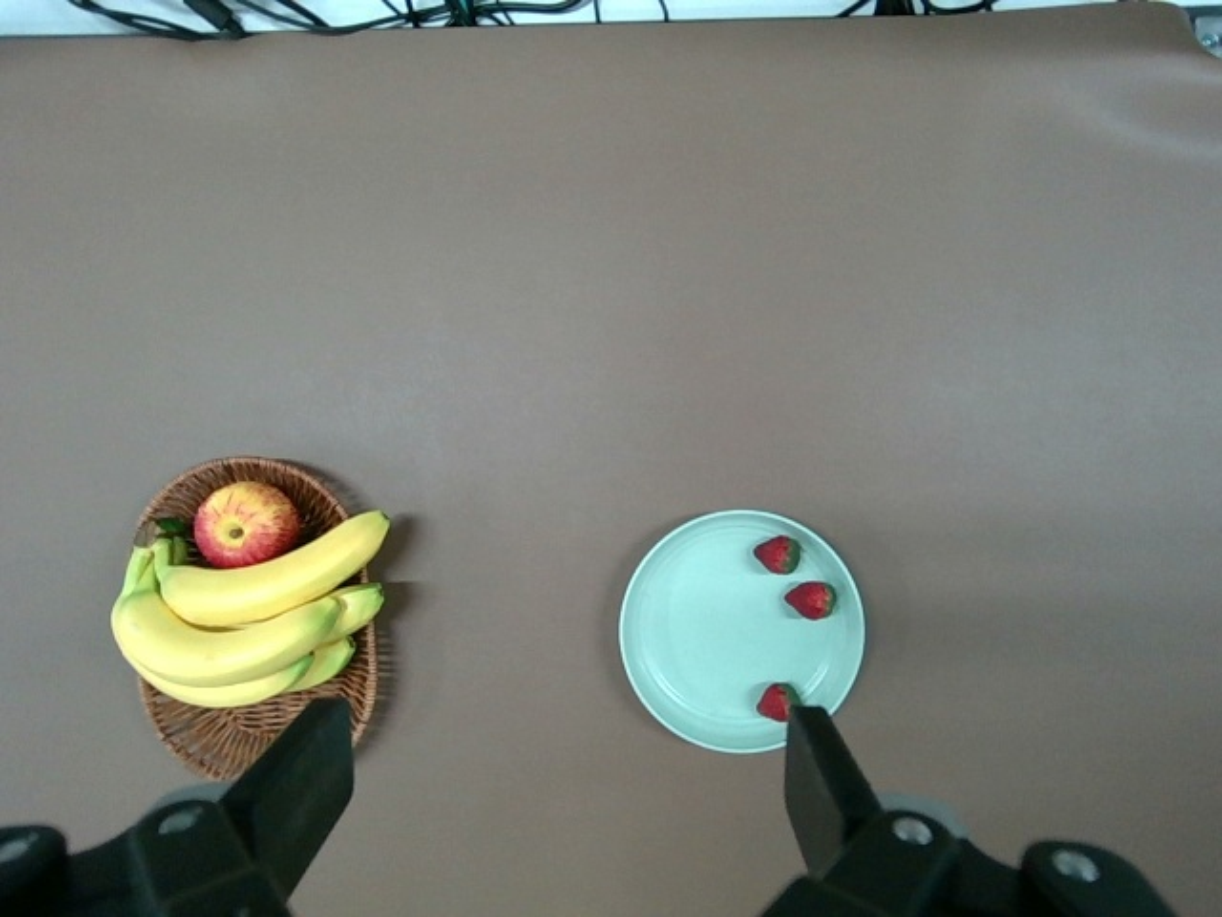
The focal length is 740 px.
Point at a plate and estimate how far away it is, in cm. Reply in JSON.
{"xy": [697, 631], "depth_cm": 62.4}
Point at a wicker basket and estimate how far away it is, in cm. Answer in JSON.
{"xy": [249, 736], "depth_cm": 63.2}
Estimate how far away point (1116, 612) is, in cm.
61.4
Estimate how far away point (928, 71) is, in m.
0.62
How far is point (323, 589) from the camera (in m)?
0.56
